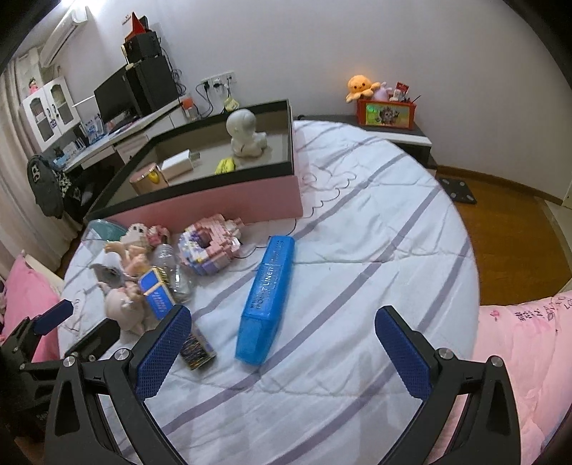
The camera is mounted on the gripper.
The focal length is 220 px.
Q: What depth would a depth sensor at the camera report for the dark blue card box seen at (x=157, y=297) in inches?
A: 5 inches
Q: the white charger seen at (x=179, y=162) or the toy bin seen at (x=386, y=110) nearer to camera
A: the white charger
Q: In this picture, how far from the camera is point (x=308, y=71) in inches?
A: 39 inches
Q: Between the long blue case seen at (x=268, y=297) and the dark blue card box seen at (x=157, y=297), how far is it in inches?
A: 3 inches
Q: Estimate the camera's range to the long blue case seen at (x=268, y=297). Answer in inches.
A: 6 inches
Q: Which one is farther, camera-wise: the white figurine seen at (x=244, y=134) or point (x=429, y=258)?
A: the white figurine seen at (x=244, y=134)
